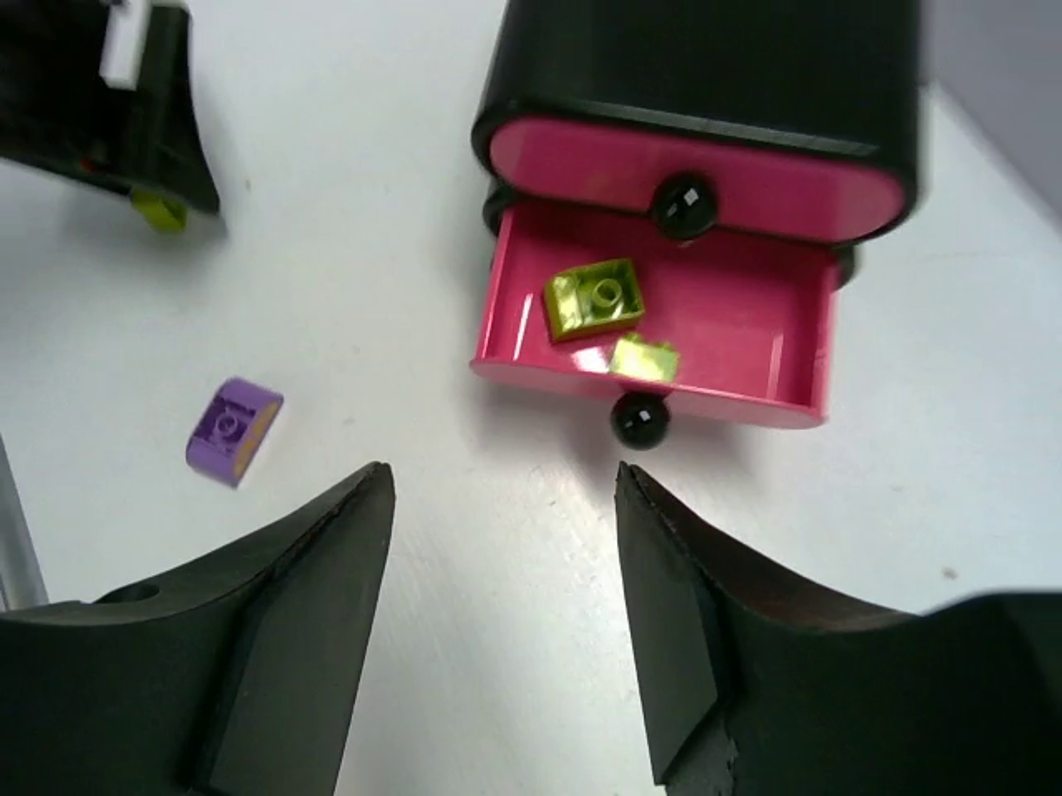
> If the photo were cut along a vertical line running between the dark round knob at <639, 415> and the purple lego at <241, 413>, which piece would hold the purple lego at <241, 413>, the left or right one?
left
> Drawing a vertical divider line midway between the dark round knob and the purple lego at <241, 413>, which side of it is the purple lego at <241, 413> on, right or left?
left
